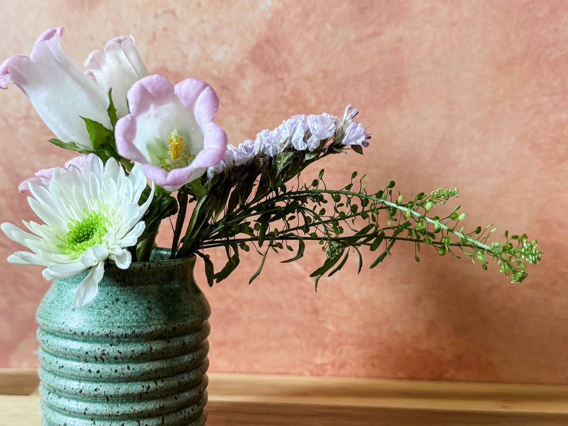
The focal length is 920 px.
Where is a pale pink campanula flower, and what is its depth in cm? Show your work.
Position in the image: (57, 89)
Opposite edges: (28, 56), (90, 146)
Span in the image = √((90 - 28)² + (146 - 56)²) = 109 px
Physical span ≈ 4.6 cm
Depth = focal length · physical span / span in the image = 920 · 4.6 / 109 = 38.8 cm
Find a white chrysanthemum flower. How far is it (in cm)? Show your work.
Position in the image: (82, 222)
Opposite edges: (20, 265), (140, 169)
Span in the image = √((140 - 20)² + (265 - 169)²) = 154 px
Physical span ≈ 6.4 cm
Depth = focal length · physical span / span in the image = 920 · 6.4 / 154 = 38.2 cm
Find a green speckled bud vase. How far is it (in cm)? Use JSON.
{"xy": [124, 378], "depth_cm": 39.2}
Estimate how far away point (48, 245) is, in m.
0.383
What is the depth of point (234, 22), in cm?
54.3
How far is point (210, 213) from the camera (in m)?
0.417
